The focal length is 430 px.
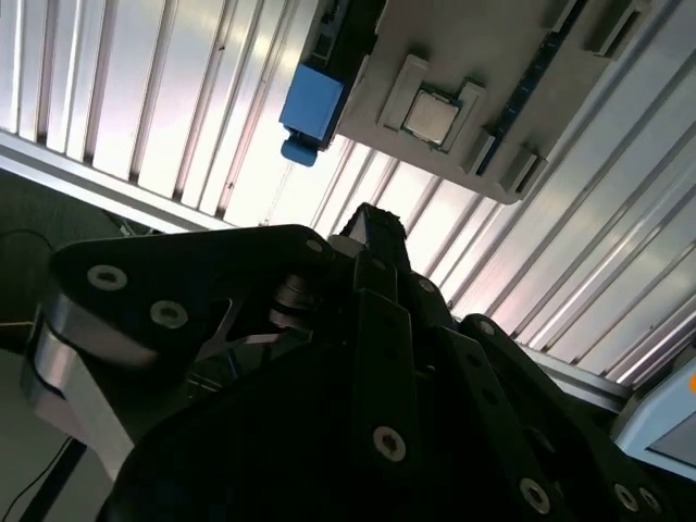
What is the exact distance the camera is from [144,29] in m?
0.316

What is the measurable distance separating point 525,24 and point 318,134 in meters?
0.204

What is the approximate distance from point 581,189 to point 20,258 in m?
1.652

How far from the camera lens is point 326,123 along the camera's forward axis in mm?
188

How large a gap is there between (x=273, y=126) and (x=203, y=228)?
4.77 inches

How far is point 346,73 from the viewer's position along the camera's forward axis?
181mm

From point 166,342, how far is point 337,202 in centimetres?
31.8

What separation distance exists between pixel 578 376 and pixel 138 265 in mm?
505

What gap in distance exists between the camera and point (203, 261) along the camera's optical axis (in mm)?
92

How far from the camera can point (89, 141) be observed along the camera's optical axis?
36.5 centimetres

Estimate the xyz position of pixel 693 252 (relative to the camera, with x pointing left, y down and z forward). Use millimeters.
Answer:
(-317, -5, 389)

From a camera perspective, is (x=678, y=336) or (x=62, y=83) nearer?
(x=62, y=83)

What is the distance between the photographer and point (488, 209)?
378 millimetres

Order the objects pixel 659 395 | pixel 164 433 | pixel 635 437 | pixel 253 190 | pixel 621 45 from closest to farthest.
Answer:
1. pixel 164 433
2. pixel 621 45
3. pixel 253 190
4. pixel 659 395
5. pixel 635 437

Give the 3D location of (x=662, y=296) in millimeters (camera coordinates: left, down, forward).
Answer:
(-308, 37, 415)

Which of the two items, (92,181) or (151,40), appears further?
(92,181)

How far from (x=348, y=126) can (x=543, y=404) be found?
0.276 meters

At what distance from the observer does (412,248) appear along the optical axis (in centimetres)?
40.1

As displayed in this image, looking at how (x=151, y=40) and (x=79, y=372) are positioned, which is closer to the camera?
(x=79, y=372)

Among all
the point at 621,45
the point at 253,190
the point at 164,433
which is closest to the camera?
the point at 164,433

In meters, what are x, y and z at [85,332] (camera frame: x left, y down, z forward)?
(0.043, 0.012, 0.070)

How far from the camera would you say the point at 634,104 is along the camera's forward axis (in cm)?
32.8

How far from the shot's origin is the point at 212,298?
9.0cm
